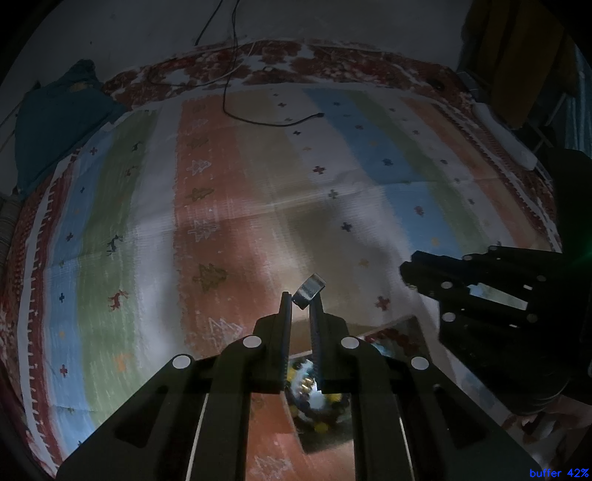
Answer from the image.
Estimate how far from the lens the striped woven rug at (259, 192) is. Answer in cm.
roughly 32.1 cm

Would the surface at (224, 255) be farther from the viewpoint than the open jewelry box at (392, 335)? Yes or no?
yes

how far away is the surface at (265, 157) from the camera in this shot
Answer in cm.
roughly 36.0 cm

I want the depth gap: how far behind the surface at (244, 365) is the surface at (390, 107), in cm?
roughly 47.5 cm

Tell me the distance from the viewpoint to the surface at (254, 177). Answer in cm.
roughly 33.6 cm

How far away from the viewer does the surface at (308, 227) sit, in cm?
roughly 30.3 cm

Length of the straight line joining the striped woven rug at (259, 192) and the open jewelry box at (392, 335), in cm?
roughly 25.7 cm

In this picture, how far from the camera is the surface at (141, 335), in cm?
roughly 20.1 cm

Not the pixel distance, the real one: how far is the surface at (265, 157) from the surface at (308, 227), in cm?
roughly 15.3 cm

